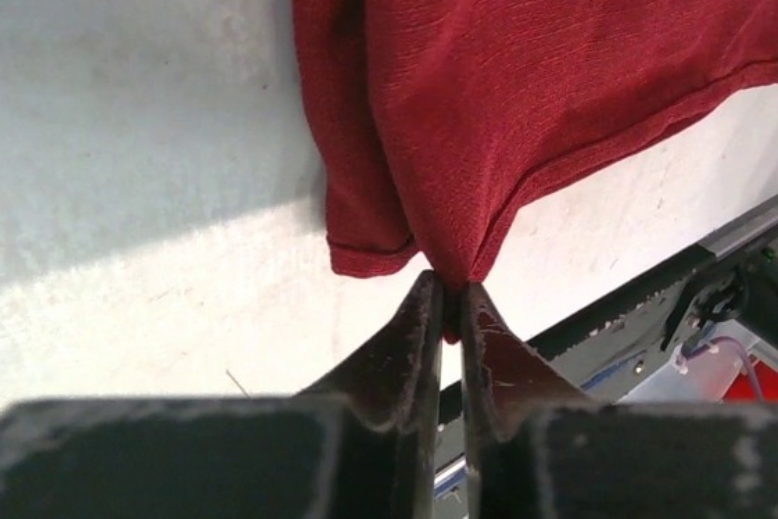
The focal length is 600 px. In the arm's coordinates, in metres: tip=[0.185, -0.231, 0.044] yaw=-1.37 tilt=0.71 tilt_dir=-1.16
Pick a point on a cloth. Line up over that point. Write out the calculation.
Cloth: pixel (536, 20)
Spot straight below the gripper: (393, 238)
Gap right in the image ~ 0.055 m
Gap up in the image ~ 0.045 m
Image right, in the arm's axes = (cos(yaw), sin(yaw)) = (cos(-1.37), sin(-1.37)) = (0.199, -0.980)
Image up, in the arm's axes = (-sin(yaw), cos(yaw)) = (0.980, 0.199)
Move = gap right * image right + gap up * image up = 0.055 * (0.199, -0.980) + 0.045 * (0.980, 0.199) = (0.055, -0.045) m
Target = tip + move = (0.185, -0.231) + (0.055, -0.045) = (0.240, -0.276) m
Distance to move = sqrt(0.055**2 + (-0.045)**2) = 0.071 m
Lined up before the move (within 0.02 m)? 0.071 >= 0.02, so no
